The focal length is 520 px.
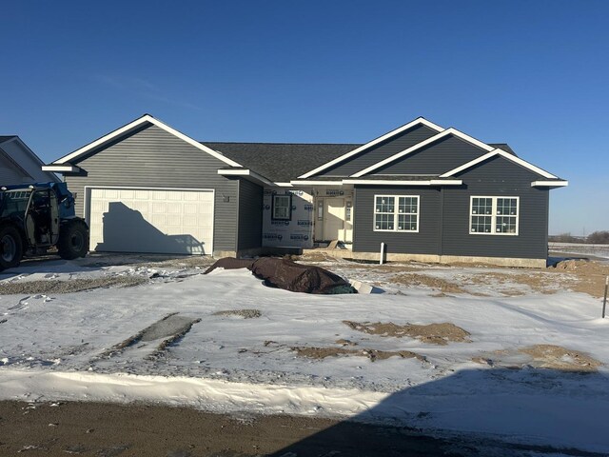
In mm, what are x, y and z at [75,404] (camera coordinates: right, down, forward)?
(-2232, 1712, 5023)

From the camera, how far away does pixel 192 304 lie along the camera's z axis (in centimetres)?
973

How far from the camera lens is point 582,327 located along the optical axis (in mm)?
8836

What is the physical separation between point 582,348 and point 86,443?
6481 mm

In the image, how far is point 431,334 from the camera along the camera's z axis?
7.84 meters

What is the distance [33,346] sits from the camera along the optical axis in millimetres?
6824

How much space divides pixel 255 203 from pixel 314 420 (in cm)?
1873

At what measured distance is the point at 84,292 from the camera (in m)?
10.5

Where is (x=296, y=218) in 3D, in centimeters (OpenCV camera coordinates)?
(-38, -47, 2416)

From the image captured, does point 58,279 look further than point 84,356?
Yes

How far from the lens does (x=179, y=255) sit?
19.9 meters

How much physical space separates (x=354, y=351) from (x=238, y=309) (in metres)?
3.11

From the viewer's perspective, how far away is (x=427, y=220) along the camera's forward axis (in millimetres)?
20953

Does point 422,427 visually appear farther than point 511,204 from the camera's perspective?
No

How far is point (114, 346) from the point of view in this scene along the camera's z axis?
6914mm

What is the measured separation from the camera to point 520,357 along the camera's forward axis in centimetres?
680

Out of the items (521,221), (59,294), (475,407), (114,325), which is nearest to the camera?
(475,407)

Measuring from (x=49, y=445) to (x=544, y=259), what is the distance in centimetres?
1985

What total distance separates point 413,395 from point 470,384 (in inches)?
30.9

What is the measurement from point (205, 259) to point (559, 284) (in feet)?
38.1

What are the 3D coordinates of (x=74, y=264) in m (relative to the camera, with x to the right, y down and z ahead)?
(-7.12, 1.11, 15.96)

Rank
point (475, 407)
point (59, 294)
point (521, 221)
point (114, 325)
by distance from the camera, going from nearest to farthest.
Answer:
point (475, 407) < point (114, 325) < point (59, 294) < point (521, 221)
